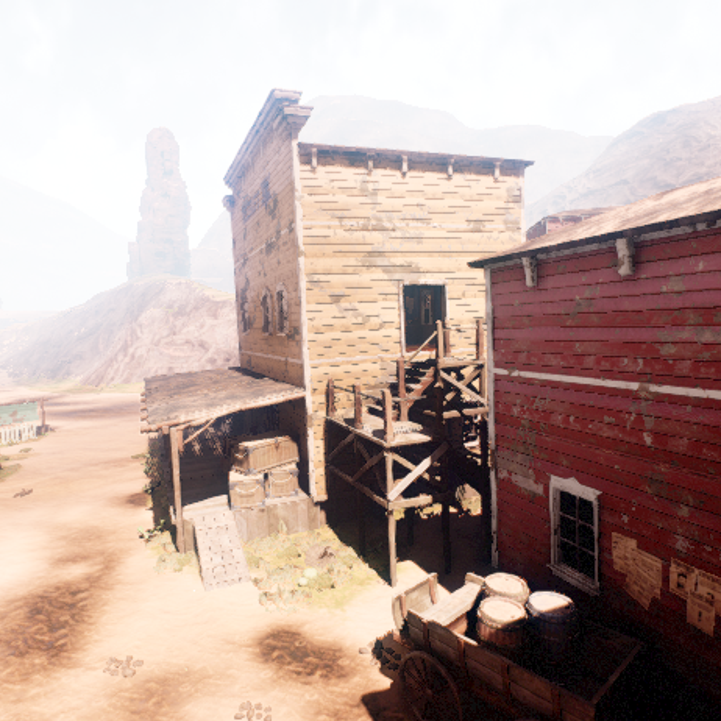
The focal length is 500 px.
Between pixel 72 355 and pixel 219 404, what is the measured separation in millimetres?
63167

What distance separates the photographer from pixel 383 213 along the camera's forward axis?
15236 mm

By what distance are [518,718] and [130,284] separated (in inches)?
3193

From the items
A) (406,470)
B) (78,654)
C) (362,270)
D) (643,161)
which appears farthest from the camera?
(643,161)

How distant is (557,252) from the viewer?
8.31 meters

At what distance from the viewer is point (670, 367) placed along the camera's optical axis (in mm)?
6856

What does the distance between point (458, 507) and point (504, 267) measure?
9.41 metres

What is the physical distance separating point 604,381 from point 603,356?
0.37 metres

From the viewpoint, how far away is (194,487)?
1590 centimetres

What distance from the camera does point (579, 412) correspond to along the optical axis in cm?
821

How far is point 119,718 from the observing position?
7691 mm

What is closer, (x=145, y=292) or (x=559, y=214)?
(x=559, y=214)

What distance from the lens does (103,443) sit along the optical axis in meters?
26.8

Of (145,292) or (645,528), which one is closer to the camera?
(645,528)

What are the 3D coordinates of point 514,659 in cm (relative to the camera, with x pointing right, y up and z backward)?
(201, -398, -691)

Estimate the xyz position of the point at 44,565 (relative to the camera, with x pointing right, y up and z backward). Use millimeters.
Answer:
(-8510, -5499, -12732)

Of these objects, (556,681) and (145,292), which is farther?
(145,292)

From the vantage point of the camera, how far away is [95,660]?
356 inches

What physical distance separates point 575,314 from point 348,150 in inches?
356

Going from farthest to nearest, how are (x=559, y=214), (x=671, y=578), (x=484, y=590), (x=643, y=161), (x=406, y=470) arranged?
(x=643, y=161) > (x=559, y=214) > (x=406, y=470) > (x=484, y=590) > (x=671, y=578)

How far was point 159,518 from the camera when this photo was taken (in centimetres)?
1582

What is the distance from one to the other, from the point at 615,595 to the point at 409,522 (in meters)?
6.32

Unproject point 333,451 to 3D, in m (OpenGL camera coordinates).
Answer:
(-0.83, -2.57, -14.15)
